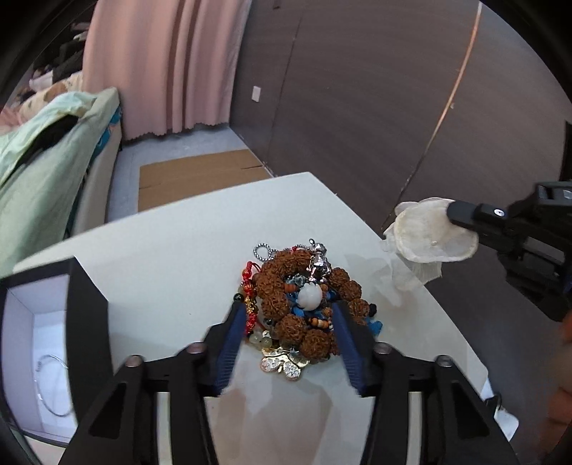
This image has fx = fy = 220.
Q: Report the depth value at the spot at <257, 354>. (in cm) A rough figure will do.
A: 14 cm
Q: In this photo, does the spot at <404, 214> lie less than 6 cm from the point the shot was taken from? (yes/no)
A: no
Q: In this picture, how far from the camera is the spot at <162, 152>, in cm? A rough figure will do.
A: 110 cm
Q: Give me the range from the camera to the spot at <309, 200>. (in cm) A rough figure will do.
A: 26 cm
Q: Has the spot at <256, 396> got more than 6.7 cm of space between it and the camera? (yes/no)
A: yes
